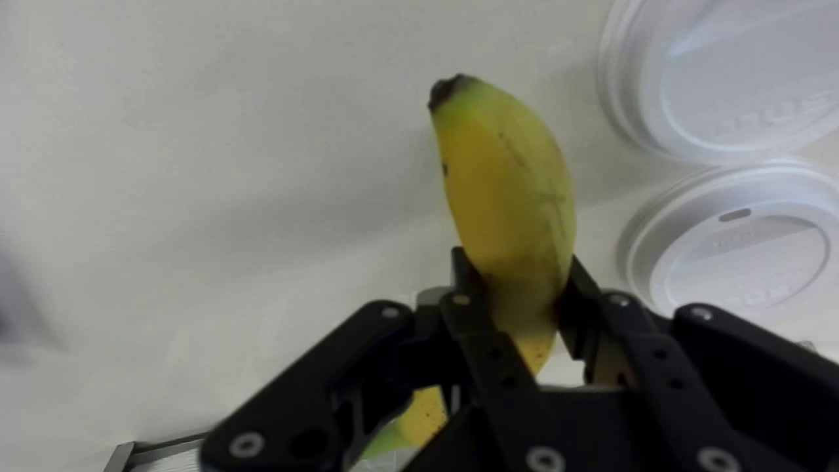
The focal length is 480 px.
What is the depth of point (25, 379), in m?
0.313
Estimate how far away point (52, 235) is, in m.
0.229
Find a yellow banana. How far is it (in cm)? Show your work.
Pixel: (504, 184)
Opposite edges: (459, 236), (572, 202)
Size in pixels = sqrt((572 - 459)**2 + (236 - 202)**2) = 118 px
Actual size ~ 3.3 cm
Depth = focal length * actual size / size in pixels = 480 * 3.3 / 118 = 13.4 cm
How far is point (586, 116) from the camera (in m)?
0.177
